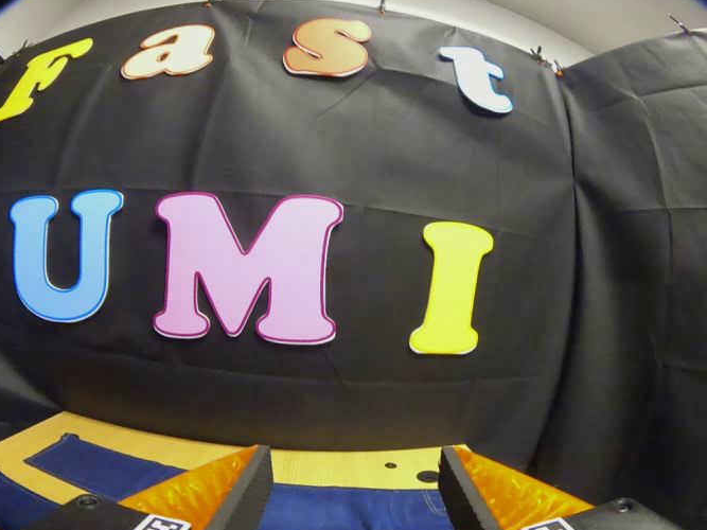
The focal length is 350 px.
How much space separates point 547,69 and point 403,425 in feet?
3.861

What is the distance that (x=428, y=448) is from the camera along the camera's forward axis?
0.671m

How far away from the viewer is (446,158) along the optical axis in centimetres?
64.8

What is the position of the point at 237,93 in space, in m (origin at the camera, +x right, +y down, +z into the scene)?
(-0.225, -0.393, 0.570)

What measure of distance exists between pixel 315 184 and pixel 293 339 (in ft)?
1.048

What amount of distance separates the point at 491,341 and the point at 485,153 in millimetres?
470

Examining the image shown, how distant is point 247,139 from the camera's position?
57.1 cm

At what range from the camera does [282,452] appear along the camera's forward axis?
0.616 m

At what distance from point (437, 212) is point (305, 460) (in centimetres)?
63.6

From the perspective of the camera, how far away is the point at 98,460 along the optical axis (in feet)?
1.279

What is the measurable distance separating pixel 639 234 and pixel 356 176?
66.6 cm

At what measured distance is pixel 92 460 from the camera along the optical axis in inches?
15.08

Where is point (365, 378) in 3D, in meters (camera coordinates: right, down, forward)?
(0.023, 0.252, 0.629)

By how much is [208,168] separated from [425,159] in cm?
41.3

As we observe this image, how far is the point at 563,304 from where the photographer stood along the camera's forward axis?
0.727 metres

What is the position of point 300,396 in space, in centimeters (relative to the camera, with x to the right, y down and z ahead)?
(-10.5, 29.1, 61.2)

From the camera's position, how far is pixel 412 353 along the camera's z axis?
0.644 m

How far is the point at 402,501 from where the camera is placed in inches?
17.64
